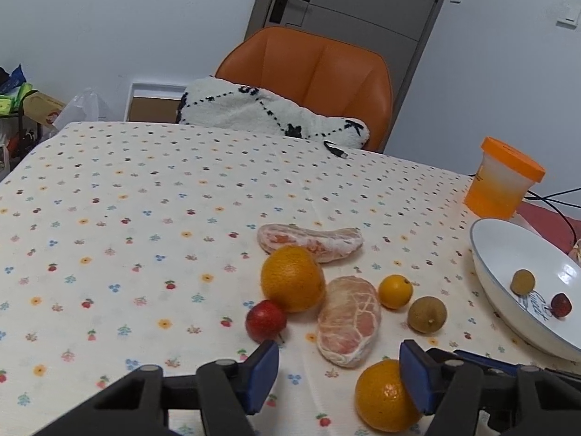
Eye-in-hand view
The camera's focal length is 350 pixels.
Could a parallel gripper set to 20 mm close around the larger orange at [293, 284]? (yes/no) No.
Check whether the red fruit at [265, 318] measures more than 51 mm from side to side. (yes/no) No.
I'd like to know which is nearer the camera: the orange-lidded container or the larger orange at [293, 284]. The larger orange.
